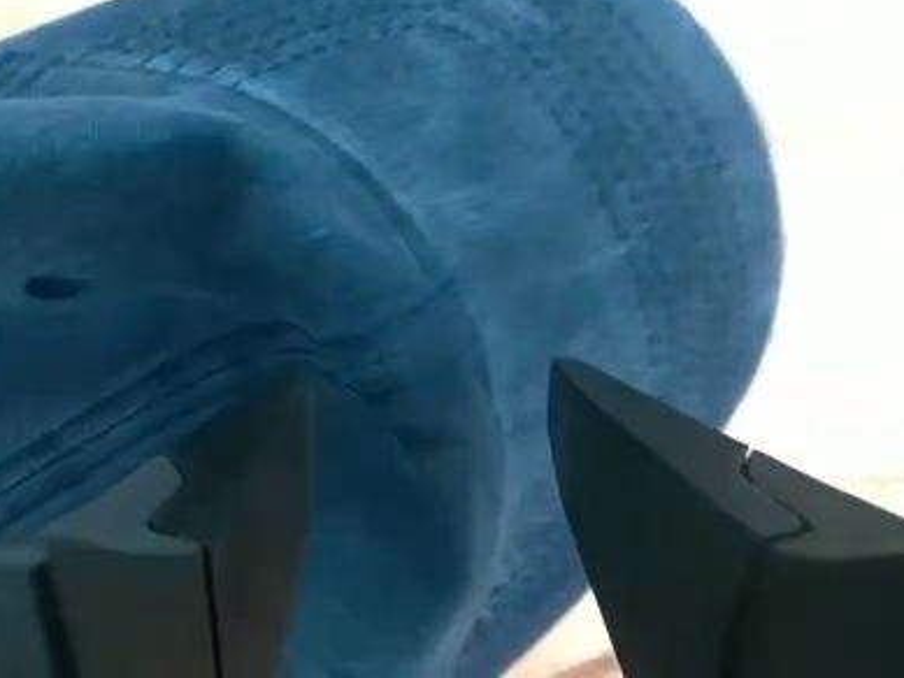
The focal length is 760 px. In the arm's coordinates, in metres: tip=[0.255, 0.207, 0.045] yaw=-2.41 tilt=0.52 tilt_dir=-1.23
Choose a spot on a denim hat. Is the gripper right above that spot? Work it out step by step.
Denim hat: at (372, 159)
Where the gripper would land: (391, 391)
Gap right in the picture ≈ -0.004 m
Gap up in the picture ≈ 0.042 m
Picture right, in the arm's axes = (cos(yaw), sin(yaw)) = (cos(-2.41), sin(-2.41)) = (-0.744, -0.668)
Picture up, in the arm's axes = (-sin(yaw), cos(yaw)) = (0.668, -0.744)
Move = gap right × picture right + gap up × picture up = -0.004 × (-0.744, -0.668) + 0.042 × (0.668, -0.744) = (0.031, -0.029) m
New position = tip + move = (0.255, 0.207) + (0.031, -0.029) = (0.286, 0.178) m
Distance to move = √(0.031² + (-0.029)²) = 0.042 m
Lined up (within 0.02 m)? 0.042 ≥ 0.02, so no
